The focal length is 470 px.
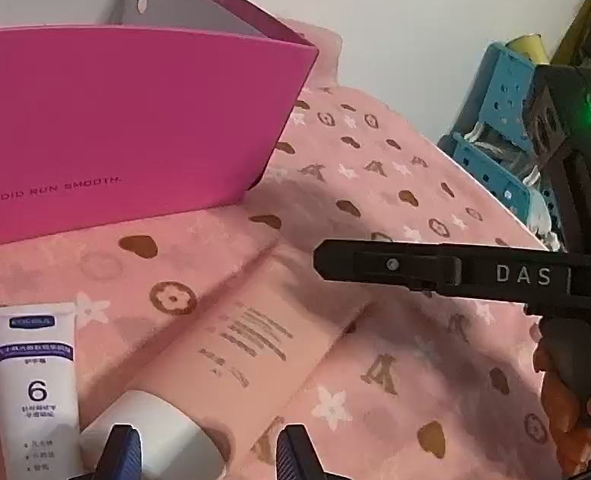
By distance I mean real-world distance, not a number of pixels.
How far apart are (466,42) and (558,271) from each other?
757mm

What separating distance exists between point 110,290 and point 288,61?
140mm

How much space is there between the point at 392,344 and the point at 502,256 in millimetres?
90

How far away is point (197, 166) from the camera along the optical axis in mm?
238

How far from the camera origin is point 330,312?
213mm

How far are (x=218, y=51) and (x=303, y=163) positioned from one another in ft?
0.547

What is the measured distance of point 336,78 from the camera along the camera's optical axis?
59.5 cm

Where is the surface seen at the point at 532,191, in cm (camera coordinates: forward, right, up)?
(85.3, 47.8, 11.2)

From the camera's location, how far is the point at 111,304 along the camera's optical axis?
7.42 inches

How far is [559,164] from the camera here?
195mm

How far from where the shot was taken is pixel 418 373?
8.97 inches

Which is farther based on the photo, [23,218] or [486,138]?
[486,138]

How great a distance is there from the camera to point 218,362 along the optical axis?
0.500 ft

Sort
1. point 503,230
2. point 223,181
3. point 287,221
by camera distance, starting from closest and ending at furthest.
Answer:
point 223,181 < point 287,221 < point 503,230

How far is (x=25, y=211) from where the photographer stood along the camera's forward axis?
0.609 feet

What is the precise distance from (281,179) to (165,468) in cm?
23.2

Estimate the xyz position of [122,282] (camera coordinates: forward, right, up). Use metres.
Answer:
(0.201, -0.078, -0.018)

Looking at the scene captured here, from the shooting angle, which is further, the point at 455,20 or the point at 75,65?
the point at 455,20

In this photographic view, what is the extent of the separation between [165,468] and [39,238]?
5.49 inches

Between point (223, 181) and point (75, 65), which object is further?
point (223, 181)

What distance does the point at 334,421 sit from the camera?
185 mm

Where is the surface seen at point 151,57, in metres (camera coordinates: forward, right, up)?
(0.175, -0.055, 0.076)

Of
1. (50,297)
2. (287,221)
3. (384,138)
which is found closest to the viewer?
(50,297)
